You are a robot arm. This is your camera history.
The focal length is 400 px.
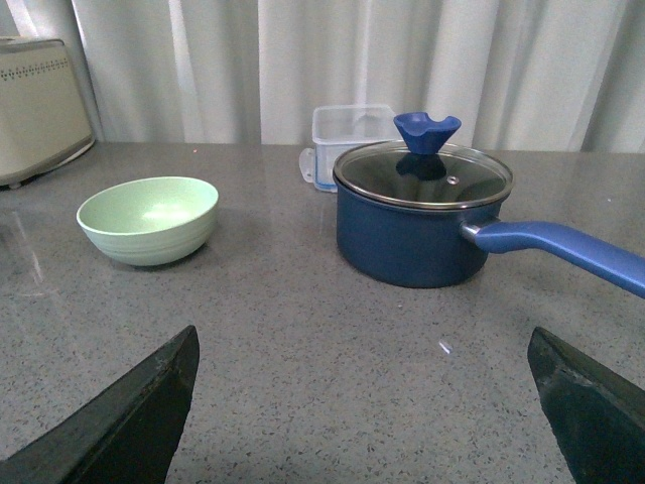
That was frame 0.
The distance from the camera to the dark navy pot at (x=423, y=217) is 13.1 inches.
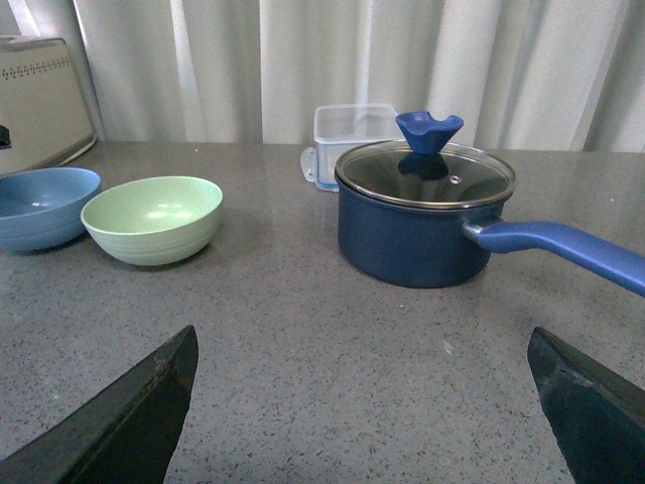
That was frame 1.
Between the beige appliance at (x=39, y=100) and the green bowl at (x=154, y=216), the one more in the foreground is the green bowl.
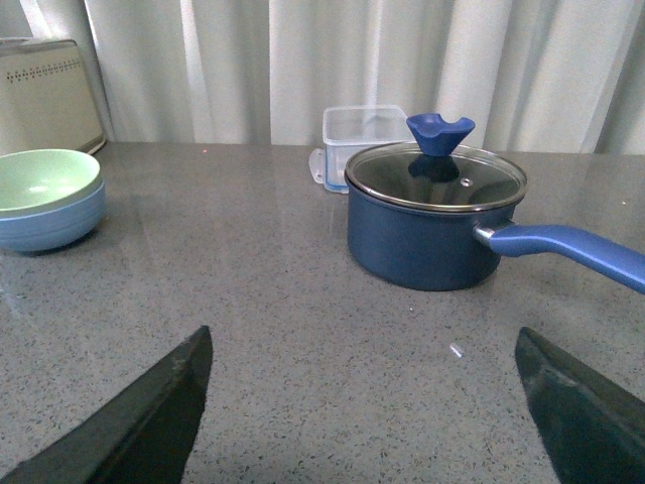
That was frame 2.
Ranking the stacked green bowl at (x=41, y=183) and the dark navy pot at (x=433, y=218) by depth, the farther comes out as the stacked green bowl.
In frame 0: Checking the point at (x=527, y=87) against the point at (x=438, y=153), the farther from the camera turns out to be the point at (x=527, y=87).
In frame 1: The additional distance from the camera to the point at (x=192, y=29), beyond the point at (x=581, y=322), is 12.9 inches.
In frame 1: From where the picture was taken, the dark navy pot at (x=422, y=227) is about 13.3 inches away.
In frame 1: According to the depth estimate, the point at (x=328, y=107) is 28.4 inches from the camera.
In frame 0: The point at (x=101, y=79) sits 28.1 inches from the camera.
